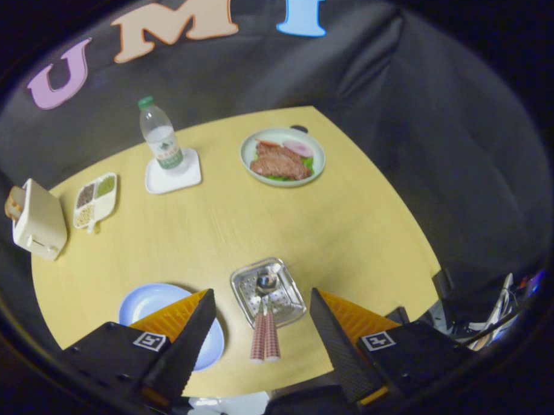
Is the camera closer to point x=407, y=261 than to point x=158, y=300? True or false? False.
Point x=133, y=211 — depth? Depth: 36.4 cm.
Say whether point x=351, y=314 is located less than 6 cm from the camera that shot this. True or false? False.
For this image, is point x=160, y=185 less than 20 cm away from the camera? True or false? False.
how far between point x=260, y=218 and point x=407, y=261 About 33.7 cm, straight-line.
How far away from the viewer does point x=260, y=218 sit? 39.0 cm or so.
